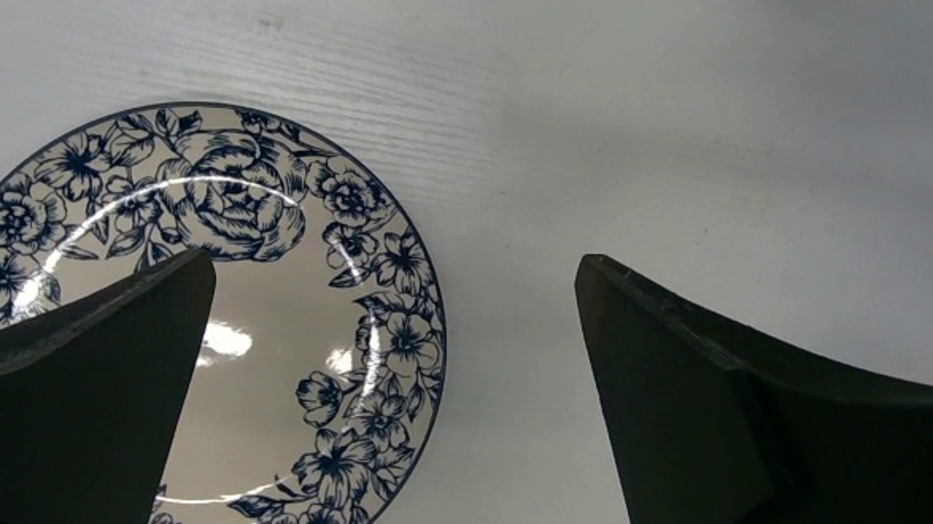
### Tell me whether the jaws would still fall short of the blue floral plate at (317,391) once pushed 0.047 m along their axis.
A) No B) Yes
A

### State whether the blue floral plate at (317,391) appears left or right of the gripper.
A) right B) left
B

